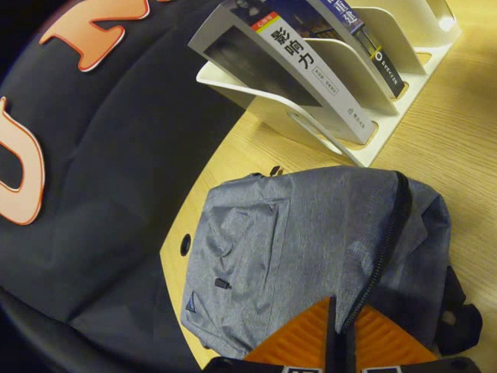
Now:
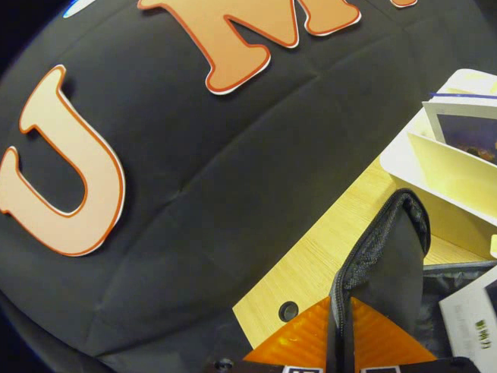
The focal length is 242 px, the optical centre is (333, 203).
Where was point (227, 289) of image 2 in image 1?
[139, 230]
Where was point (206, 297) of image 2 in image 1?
[124, 241]
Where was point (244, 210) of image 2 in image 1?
[130, 153]
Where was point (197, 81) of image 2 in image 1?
[74, 67]
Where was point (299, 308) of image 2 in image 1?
[191, 241]
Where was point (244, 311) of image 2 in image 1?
[165, 253]
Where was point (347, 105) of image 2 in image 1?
hidden
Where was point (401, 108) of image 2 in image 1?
hidden
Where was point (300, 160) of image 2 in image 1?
[169, 99]
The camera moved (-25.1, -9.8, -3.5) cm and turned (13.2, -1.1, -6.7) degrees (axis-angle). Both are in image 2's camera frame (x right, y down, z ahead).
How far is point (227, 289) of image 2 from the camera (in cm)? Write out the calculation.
Match in image 1: (139, 230)
Lens distortion: too large to triangulate
Estimated depth: about 51.7 cm
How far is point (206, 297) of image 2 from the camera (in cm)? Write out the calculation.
Match in image 1: (124, 241)
Lens distortion: too large to triangulate
Estimated depth: about 47.9 cm
